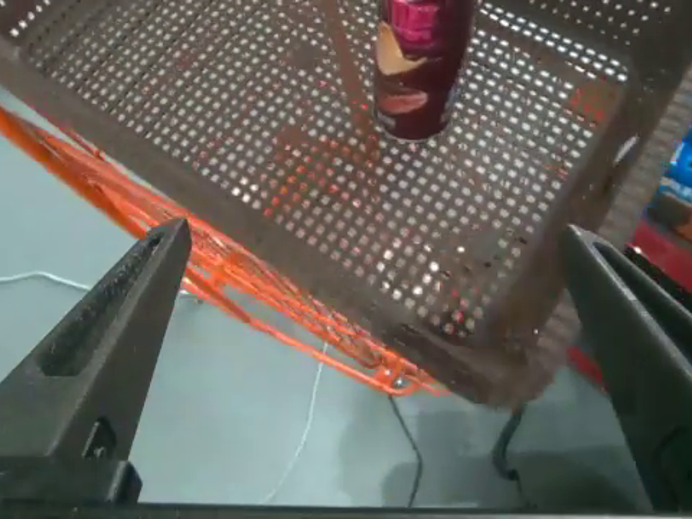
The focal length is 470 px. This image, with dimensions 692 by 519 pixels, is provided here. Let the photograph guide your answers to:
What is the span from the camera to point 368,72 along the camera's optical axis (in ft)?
1.324

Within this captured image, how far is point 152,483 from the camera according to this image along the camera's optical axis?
3.401ft

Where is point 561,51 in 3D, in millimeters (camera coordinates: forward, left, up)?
(402, -182, 176)

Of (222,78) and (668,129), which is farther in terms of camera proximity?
(222,78)

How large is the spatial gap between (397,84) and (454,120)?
0.090m

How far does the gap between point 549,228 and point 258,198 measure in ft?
0.728

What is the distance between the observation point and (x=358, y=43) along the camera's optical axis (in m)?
0.413

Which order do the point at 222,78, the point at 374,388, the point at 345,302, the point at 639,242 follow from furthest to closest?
the point at 374,388 > the point at 639,242 > the point at 222,78 > the point at 345,302

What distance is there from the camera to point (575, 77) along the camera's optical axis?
393 millimetres

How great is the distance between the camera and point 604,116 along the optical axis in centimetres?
38.0

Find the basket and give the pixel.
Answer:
(508, 346)

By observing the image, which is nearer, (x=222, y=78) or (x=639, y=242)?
(x=222, y=78)

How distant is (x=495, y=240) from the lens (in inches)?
13.91

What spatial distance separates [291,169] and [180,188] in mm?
96

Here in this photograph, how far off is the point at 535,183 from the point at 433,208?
0.267ft

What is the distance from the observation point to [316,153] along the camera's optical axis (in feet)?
1.252

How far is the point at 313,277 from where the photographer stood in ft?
0.933

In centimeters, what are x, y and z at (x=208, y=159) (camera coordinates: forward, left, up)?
(38.3, 11.2, 8.2)
